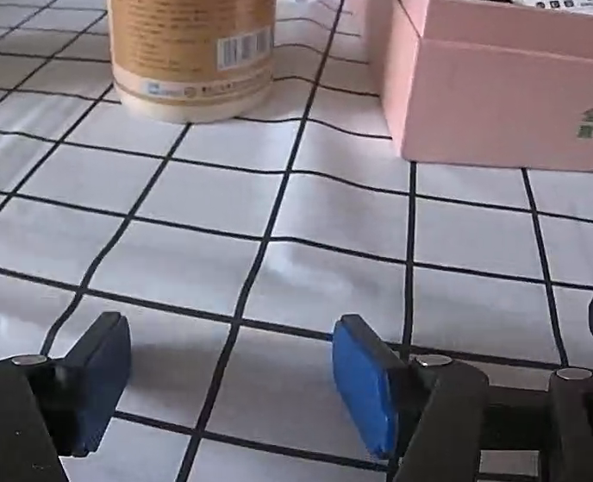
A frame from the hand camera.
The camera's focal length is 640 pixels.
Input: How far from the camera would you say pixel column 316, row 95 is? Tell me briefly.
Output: Pixel column 316, row 95 has a depth from the camera of 0.296 m.
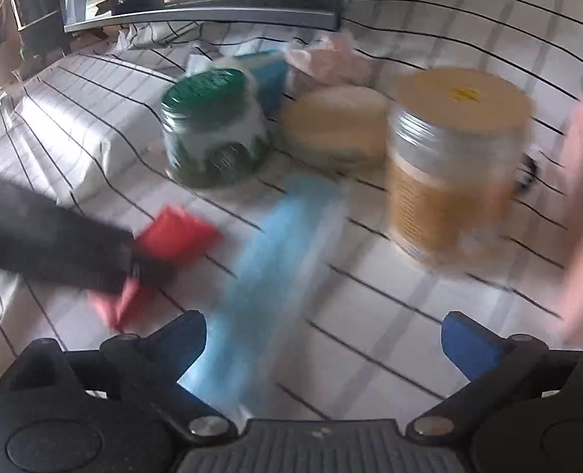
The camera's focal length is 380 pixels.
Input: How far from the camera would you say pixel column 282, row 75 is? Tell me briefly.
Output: Pixel column 282, row 75 has a depth from the camera of 0.331 m.
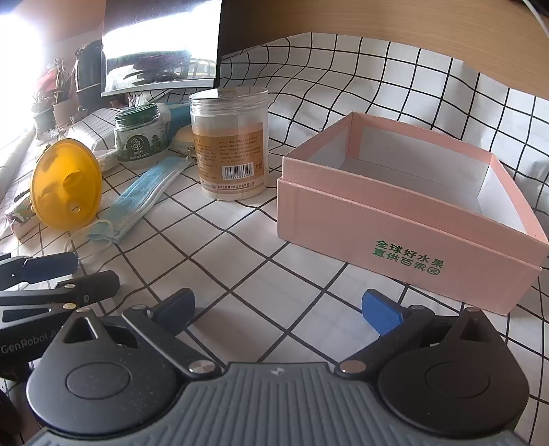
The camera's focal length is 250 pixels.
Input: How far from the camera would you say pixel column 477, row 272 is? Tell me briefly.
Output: Pixel column 477, row 272 has a depth from the camera of 0.125 m.
